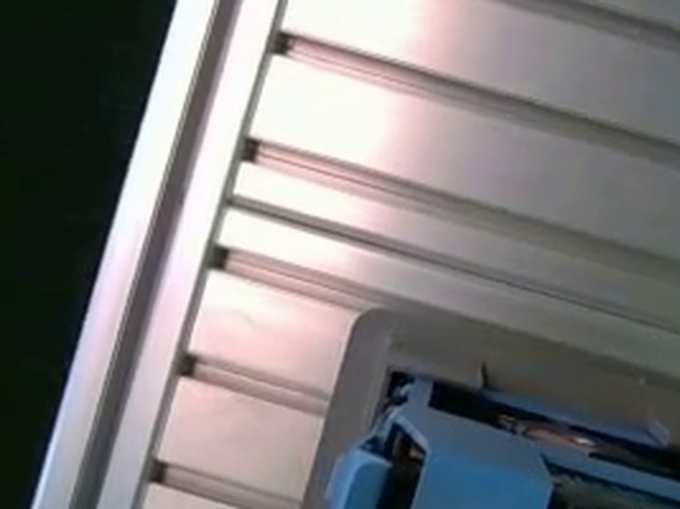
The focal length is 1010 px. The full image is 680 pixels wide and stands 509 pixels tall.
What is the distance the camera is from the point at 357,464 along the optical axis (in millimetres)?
196

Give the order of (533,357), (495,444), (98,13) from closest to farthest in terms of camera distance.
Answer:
(495,444) < (533,357) < (98,13)

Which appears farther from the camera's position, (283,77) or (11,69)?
(11,69)

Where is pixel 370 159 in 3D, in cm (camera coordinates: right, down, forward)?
(1.2, -3.4, 35.9)

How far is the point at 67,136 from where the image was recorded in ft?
4.001

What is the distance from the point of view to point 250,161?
368 mm

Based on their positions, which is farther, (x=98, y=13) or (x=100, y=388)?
(x=98, y=13)

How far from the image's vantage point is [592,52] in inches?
13.70

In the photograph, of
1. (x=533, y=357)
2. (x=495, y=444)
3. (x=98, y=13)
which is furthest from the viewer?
(x=98, y=13)

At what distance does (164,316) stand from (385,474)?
0.186 metres

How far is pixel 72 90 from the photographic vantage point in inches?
48.01

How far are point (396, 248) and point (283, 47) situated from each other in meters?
0.083

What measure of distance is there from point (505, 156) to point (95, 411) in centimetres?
17.1

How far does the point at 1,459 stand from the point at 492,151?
3.348 ft

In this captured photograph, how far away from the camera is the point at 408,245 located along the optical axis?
357mm

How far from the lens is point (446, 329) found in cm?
35.2

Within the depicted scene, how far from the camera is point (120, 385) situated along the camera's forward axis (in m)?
0.375

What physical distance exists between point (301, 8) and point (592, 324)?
15.2cm

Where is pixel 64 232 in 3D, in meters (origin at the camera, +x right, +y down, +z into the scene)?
(-0.316, -0.025, 1.219)

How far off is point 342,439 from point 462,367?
5.3cm

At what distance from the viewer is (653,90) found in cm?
34.5

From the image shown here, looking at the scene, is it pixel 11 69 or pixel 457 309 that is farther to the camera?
pixel 11 69

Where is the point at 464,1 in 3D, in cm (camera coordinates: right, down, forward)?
(4.5, -9.0, 35.4)
